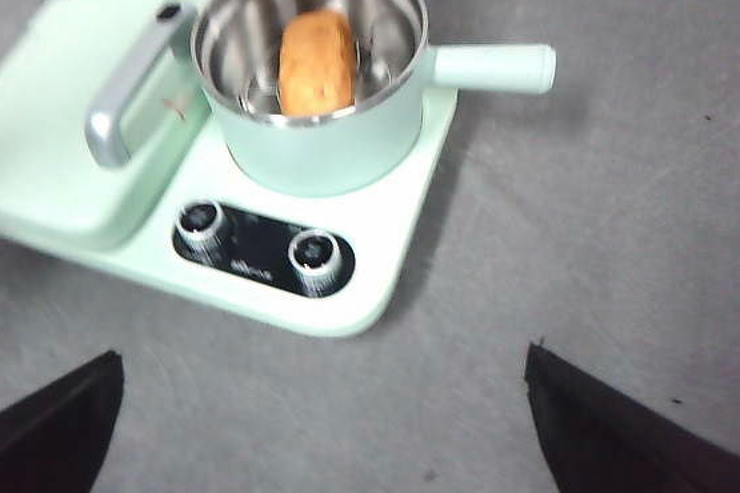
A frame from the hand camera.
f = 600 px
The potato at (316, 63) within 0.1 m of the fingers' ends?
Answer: no
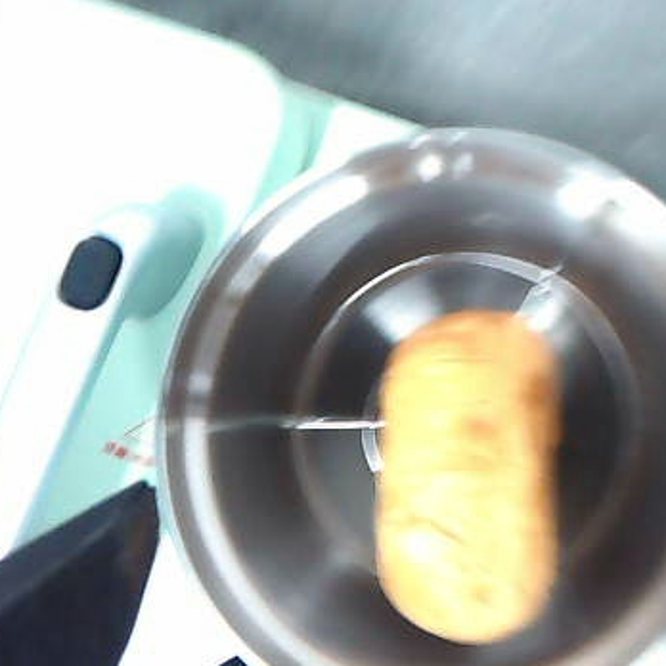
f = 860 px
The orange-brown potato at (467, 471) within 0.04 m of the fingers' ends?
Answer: no
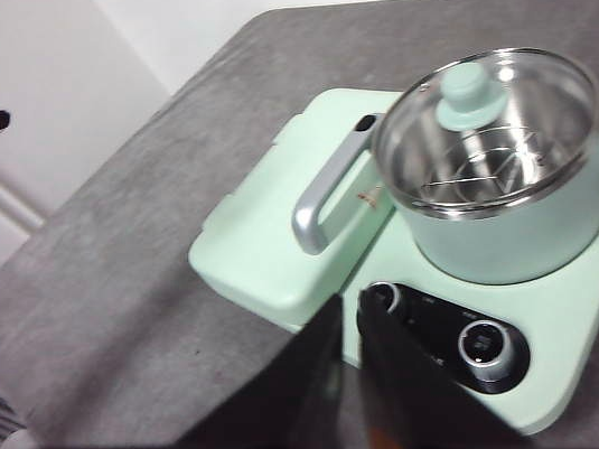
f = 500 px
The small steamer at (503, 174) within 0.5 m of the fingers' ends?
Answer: yes
